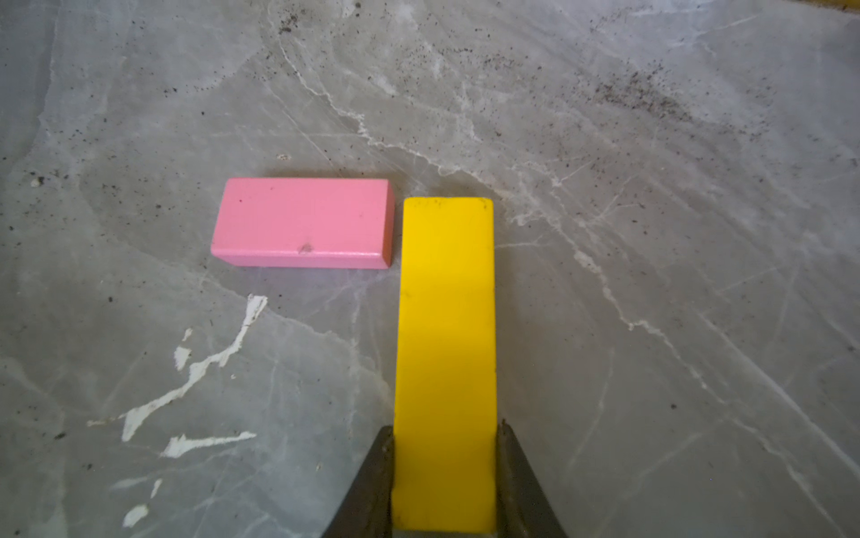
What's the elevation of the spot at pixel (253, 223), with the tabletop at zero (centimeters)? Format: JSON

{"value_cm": 1.6}

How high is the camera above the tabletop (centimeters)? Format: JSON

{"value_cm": 11.0}

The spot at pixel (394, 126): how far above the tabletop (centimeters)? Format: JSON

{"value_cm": 0.0}

